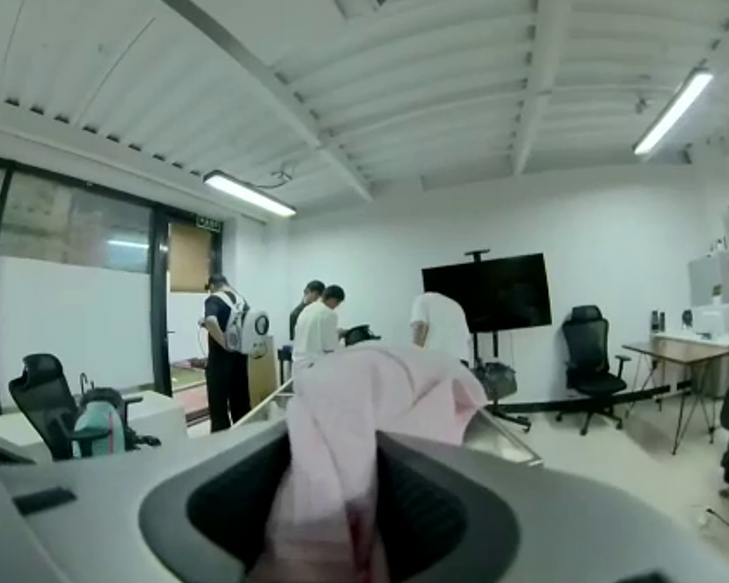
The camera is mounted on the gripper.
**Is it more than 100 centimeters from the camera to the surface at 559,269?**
Yes

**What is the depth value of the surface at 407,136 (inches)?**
93 inches

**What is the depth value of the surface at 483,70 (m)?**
1.52 meters

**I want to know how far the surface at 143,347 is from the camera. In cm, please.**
224 centimeters

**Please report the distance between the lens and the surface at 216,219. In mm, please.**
3201 millimeters

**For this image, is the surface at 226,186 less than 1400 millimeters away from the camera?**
No

